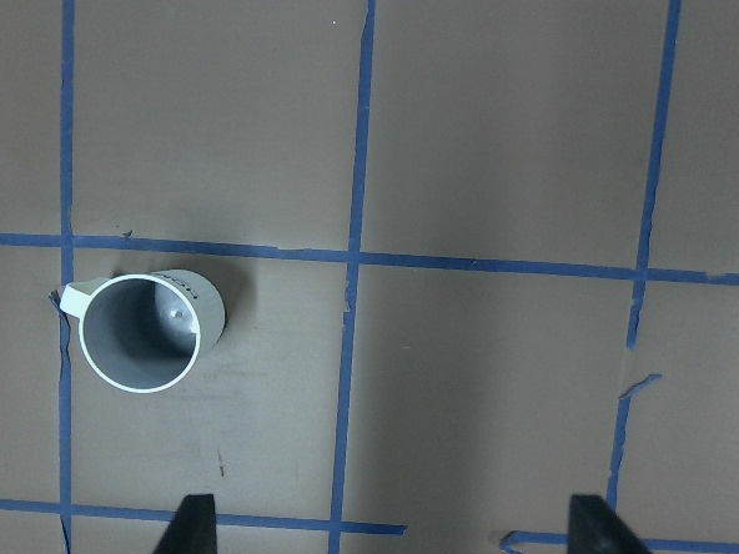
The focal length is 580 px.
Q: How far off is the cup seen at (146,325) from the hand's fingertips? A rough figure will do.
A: around 0.38 meters
